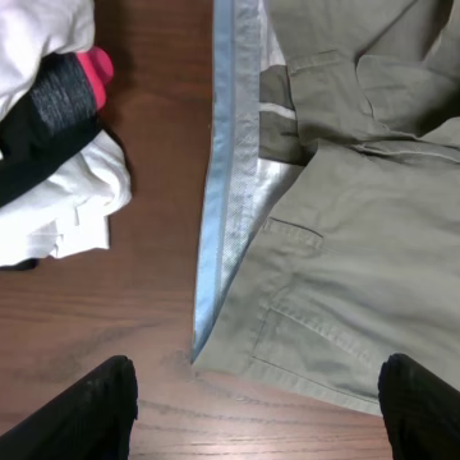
1. What's the remaining forward stroke to the cloth @ (456, 248)? (Unit: m)
The cloth @ (456, 248) is 0.256 m ahead.
2. How far is the cloth @ (456, 248) laterally from where the fingertips are? (Unit: m)
About 0.176 m right, I think.
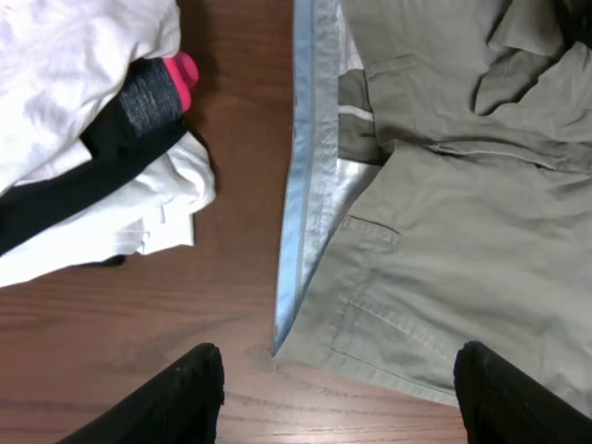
3. What's the remaining forward stroke to the cloth @ (530, 241)? (Unit: m)
The cloth @ (530, 241) is 0.257 m ahead.
4. How far is the cloth @ (530, 241) laterally from where the fingertips are? (Unit: m)
About 0.177 m right, I think.
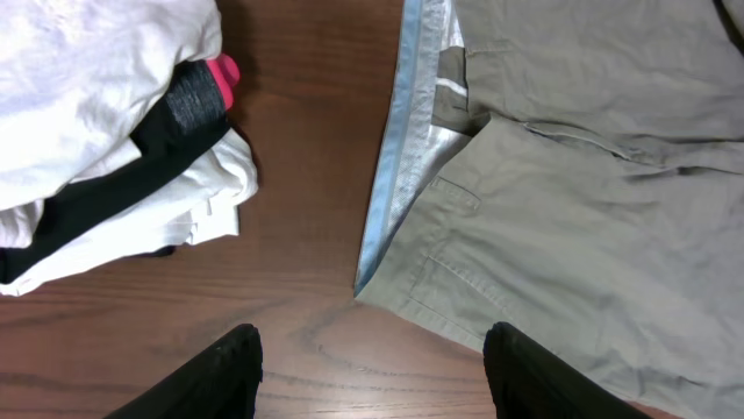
5. What's the remaining forward stroke to the cloth @ (187, 214)? (Unit: m)
The cloth @ (187, 214) is 0.197 m ahead.
6. How far is the cloth @ (187, 214) laterally from where the fingertips are? (Unit: m)
About 0.150 m left, I think.
